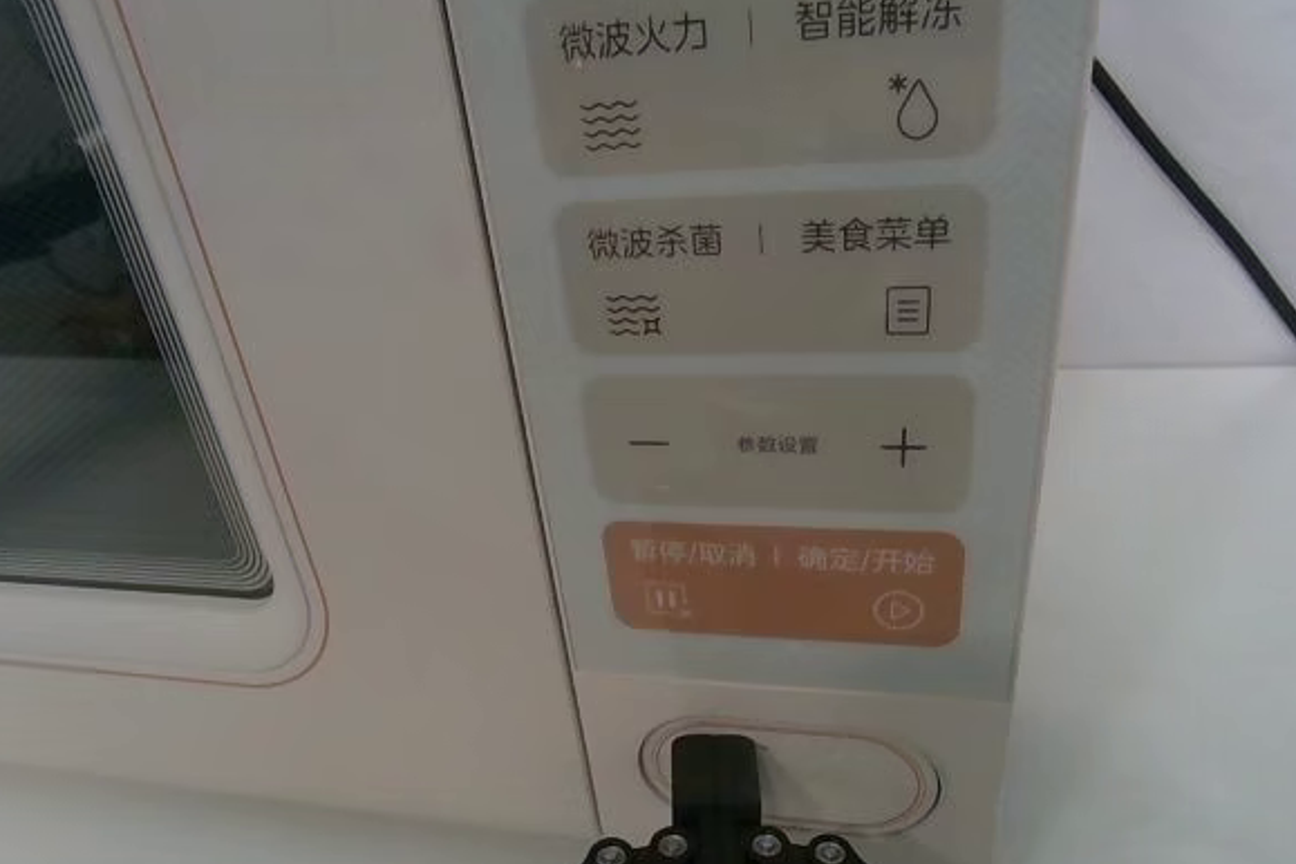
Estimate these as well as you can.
Question: How far does the orange key extend at its longest?
A) 6 centimetres B) 2 centimetres C) 1 centimetre D) 3 centimetres
Answer: A

Question: Depth of the orange key from the viewer?
A) 14 centimetres B) 8 centimetres C) 4 centimetres
Answer: A

Question: Depth estimate for the wide oval button, please.
A) 34 centimetres B) 8 centimetres C) 16 centimetres D) 71 centimetres
Answer: C

